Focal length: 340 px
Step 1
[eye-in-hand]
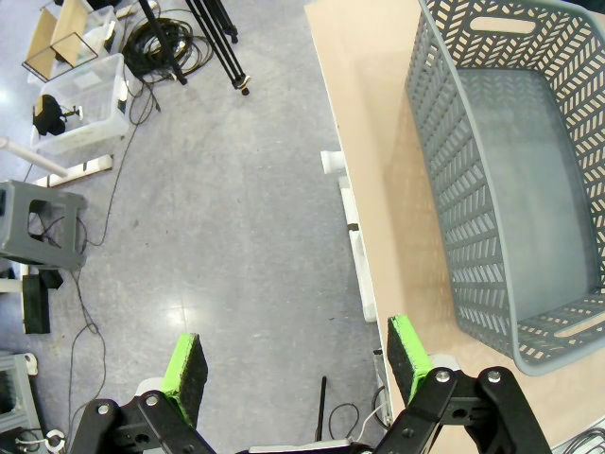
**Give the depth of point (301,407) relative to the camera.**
43.6in

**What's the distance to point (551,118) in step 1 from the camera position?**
12.4in

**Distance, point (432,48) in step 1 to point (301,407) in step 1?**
46.2in

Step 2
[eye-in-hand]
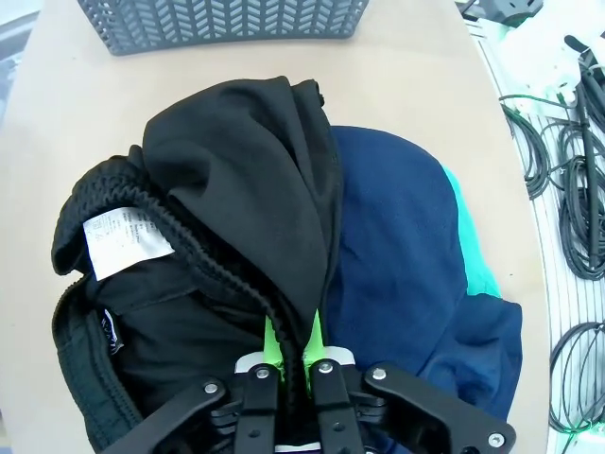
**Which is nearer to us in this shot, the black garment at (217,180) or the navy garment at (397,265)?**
the black garment

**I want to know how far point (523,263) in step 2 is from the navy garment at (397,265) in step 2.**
9.3in

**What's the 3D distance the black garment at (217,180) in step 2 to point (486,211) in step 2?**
11.6in

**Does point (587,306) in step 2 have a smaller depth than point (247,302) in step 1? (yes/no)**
yes

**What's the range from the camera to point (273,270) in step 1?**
46.9in

